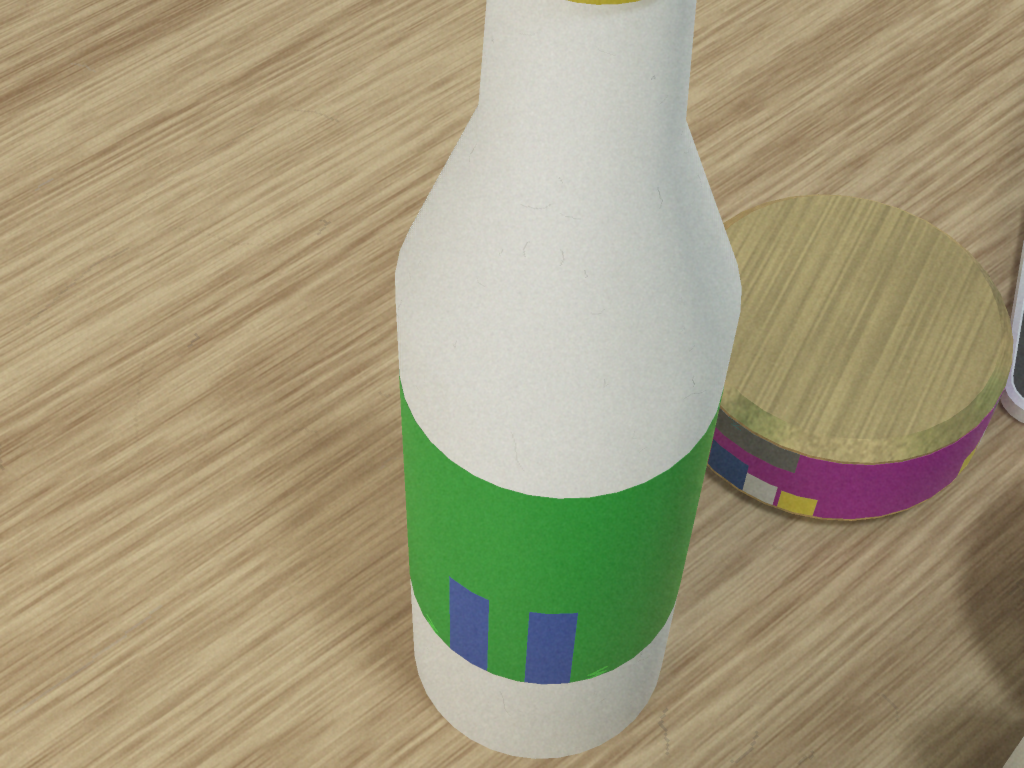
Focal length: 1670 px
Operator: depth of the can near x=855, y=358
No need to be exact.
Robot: approximately 408 mm
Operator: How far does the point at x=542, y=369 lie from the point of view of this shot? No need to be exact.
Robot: approximately 265 mm
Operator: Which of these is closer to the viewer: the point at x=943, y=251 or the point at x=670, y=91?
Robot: the point at x=670, y=91
